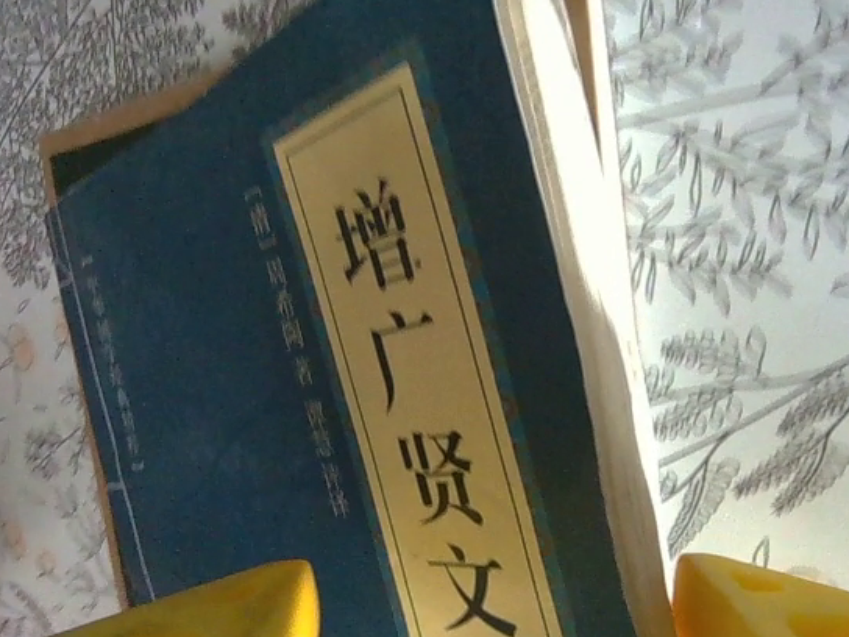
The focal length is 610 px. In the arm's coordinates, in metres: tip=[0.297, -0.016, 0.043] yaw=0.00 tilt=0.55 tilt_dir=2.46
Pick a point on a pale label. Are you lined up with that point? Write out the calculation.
Pale label: pixel (412, 387)
Where the gripper would land: (494, 587)
Offset right in the image ~ -0.009 m
Offset up in the image ~ 0.031 m
Image right, in the arm's axes = (cos(yaw), sin(yaw)) = (cos(0.00), sin(0.00)) = (1.000, 0.000)
Image up, in the arm's axes = (-sin(yaw), cos(yaw)) = (0.000, 1.000)
Move = offset right * image right + offset up * image up = -0.009 * (1.000, 0.000) + 0.031 * (0.000, 1.000) = (-0.009, 0.031) m
Target = tip + move = (0.297, -0.016) + (-0.009, 0.031) = (0.288, 0.015) m
Length of the move = sqrt((-0.009)**2 + 0.031**2) = 0.032 m
Lined up (within 0.02 m)? 0.032 >= 0.02, so no
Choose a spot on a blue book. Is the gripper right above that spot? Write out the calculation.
Blue book: pixel (202, 372)
Where the gripper would land: (494, 587)
Offset right in the image ~ -0.062 m
Offset up in the image ~ 0.031 m
Image right, in the arm's axes = (cos(yaw), sin(yaw)) = (cos(0.00), sin(0.00)) = (1.000, 0.000)
Image up, in the arm's axes = (-sin(yaw), cos(yaw)) = (0.000, 1.000)
Move = offset right * image right + offset up * image up = -0.062 * (1.000, 0.000) + 0.031 * (0.000, 1.000) = (-0.062, 0.031) m
Target = tip + move = (0.297, -0.016) + (-0.062, 0.031) = (0.235, 0.015) m
Length of the move = sqrt((-0.062)**2 + 0.031**2) = 0.069 m
Lined up (within 0.02 m)? 0.069 >= 0.02, so no
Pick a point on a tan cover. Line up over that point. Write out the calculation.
Tan cover: pixel (127, 110)
Where the gripper would land: (494, 587)
Offset right in the image ~ -0.098 m
Offset up in the image ~ 0.089 m
Image right, in the arm's axes = (cos(yaw), sin(yaw)) = (cos(0.00), sin(0.00)) = (1.000, 0.000)
Image up, in the arm's axes = (-sin(yaw), cos(yaw)) = (0.000, 1.000)
Move = offset right * image right + offset up * image up = -0.098 * (1.000, 0.000) + 0.089 * (0.000, 1.000) = (-0.098, 0.089) m
Target = tip + move = (0.297, -0.016) + (-0.098, 0.089) = (0.199, 0.073) m
Length of the move = sqrt((-0.098)**2 + 0.089**2) = 0.132 m
Already lined up (within 0.02 m)? 0.132 >= 0.02, so no
